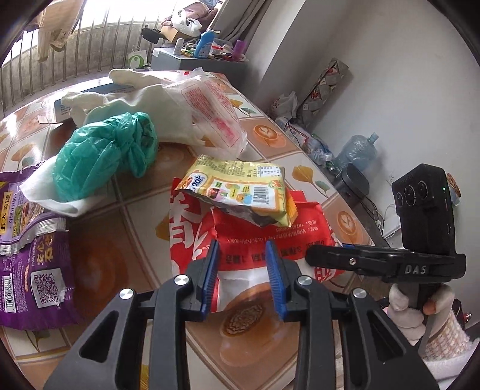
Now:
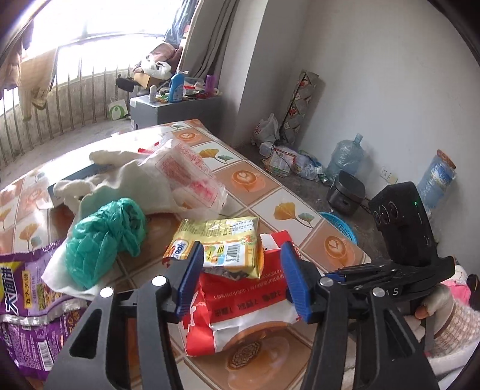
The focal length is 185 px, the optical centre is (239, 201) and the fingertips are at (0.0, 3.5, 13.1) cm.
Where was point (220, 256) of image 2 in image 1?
[246, 195]
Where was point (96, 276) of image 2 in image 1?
[85, 188]
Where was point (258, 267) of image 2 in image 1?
[289, 215]
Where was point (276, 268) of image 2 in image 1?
[300, 221]
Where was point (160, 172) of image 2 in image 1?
[184, 99]
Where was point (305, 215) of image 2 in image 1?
[322, 184]
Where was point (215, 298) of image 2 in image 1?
[228, 241]
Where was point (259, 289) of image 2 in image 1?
[278, 240]
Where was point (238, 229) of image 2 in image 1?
[263, 173]
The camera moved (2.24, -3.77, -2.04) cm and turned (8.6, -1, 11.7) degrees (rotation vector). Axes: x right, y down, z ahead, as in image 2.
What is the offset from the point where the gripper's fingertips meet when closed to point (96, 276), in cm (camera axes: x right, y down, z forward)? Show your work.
In image 1: (85, 188)
Lens distortion: too large to triangulate
Depth ≈ 11.3 cm
Right of the camera ≈ -12.3 cm
Down from the camera ≈ 6.3 cm
Offset = (right, down, depth) - fingertips = (-12.3, 6.3, 11.3) - (0.0, 3.5, 13.1) = (-12.3, 2.8, -1.8) cm
Between the fingers? no
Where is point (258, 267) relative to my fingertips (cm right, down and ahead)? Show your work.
In image 1: (289, 215)
Lens distortion: too large to triangulate
Depth ≈ 14.9 cm
Right of the camera ≈ 1.6 cm
Down from the camera ≈ 5.5 cm
Offset = (right, down, depth) - fingertips = (1.6, 5.5, 14.9) - (0.0, 3.5, 13.1) = (1.6, 2.0, 1.8) cm
Between the fingers? no
